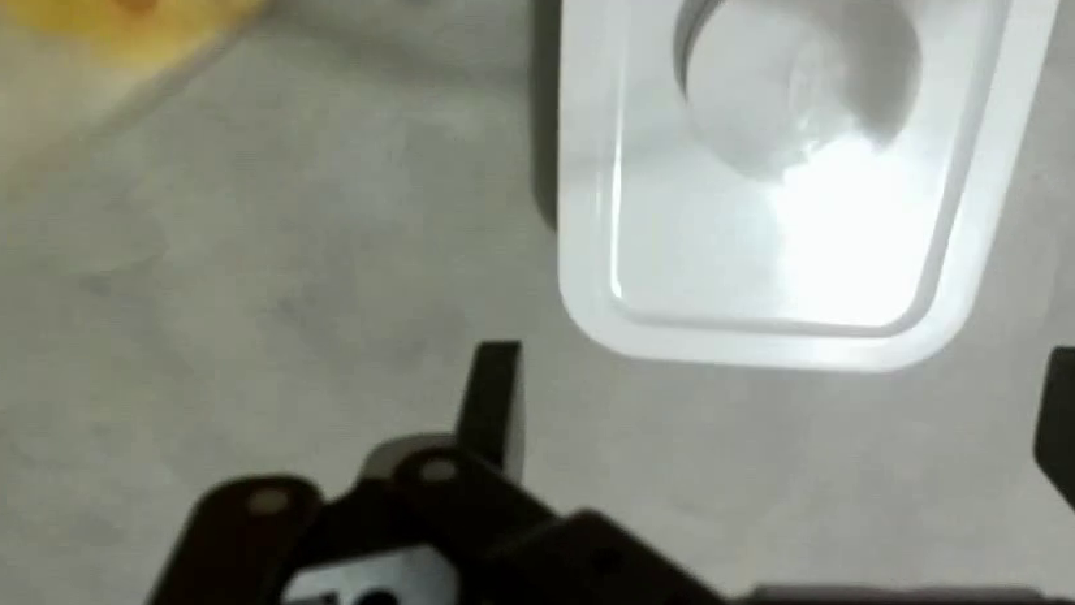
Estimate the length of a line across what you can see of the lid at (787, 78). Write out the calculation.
Actual size ≈ 12.3 cm
Edge pixels: (560, 71), (1036, 86)
Apparent size = sqrt((1036 - 560)^2 + (86 - 71)^2) = 476 px
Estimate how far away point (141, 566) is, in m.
0.353
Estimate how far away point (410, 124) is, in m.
0.262
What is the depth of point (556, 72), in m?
0.254
